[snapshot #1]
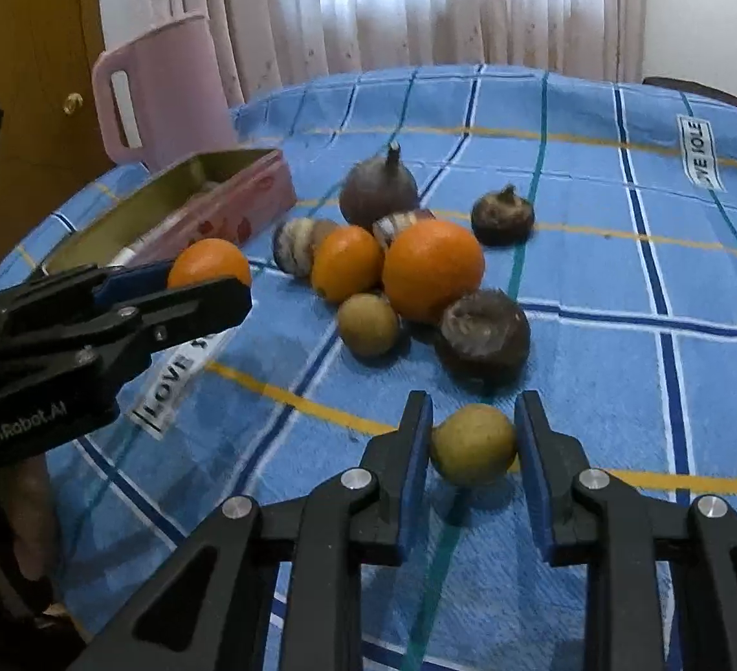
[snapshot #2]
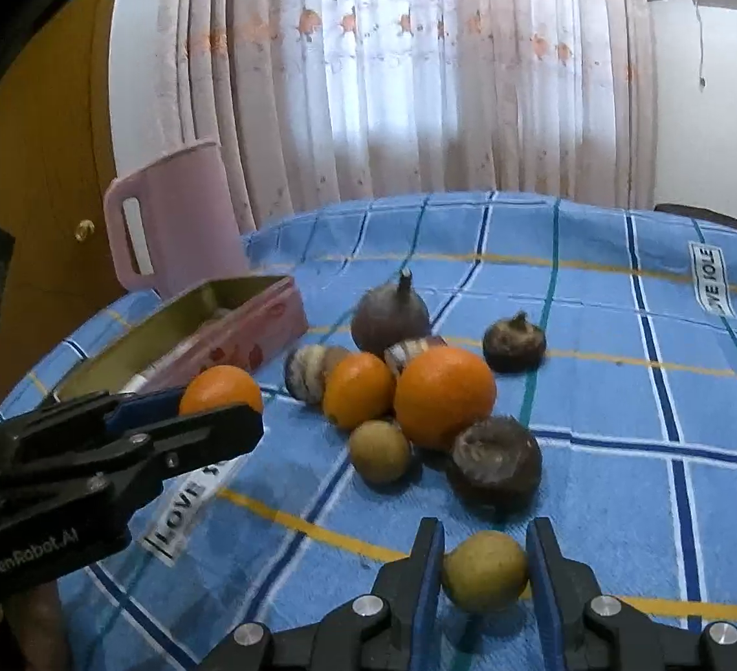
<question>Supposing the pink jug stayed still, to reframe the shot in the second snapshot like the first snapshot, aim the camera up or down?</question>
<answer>Down</answer>
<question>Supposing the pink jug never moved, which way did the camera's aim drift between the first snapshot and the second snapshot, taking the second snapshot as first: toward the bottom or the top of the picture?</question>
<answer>The bottom</answer>
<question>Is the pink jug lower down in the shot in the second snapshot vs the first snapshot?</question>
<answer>Yes</answer>
